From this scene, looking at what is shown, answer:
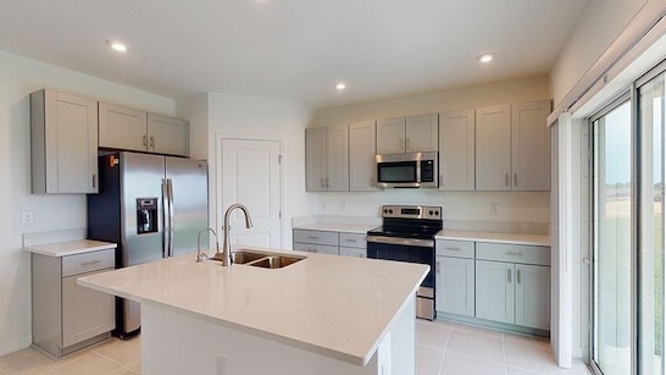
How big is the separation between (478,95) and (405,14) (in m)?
1.84

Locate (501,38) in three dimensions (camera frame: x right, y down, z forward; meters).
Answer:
(1.27, -1.12, 2.32)

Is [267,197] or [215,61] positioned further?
[267,197]

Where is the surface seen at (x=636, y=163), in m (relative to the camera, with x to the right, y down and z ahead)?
(1.61, -0.13, 1.61)

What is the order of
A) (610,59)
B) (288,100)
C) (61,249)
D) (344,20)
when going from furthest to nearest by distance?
(288,100) > (61,249) > (344,20) > (610,59)

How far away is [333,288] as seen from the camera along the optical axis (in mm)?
1509

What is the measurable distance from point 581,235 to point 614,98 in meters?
1.03

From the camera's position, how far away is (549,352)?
8.20ft

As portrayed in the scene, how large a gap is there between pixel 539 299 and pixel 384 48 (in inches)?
101

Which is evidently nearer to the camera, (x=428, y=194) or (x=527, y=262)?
(x=527, y=262)

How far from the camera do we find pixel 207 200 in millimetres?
3603

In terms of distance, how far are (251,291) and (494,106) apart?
291 centimetres

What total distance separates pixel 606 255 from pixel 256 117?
11.9 ft

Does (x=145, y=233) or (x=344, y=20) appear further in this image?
(x=145, y=233)

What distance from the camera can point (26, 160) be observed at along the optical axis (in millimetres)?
2807

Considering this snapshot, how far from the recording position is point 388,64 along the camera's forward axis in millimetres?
2850

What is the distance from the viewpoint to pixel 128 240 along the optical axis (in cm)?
288

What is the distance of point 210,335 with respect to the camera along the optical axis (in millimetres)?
1656

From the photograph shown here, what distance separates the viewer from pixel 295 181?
166 inches

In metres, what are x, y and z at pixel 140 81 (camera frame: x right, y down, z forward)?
(-1.99, -1.10, 3.32)

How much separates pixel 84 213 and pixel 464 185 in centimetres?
388

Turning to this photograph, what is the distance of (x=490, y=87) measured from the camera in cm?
338

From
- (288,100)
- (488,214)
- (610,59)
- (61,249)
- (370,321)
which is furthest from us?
(288,100)
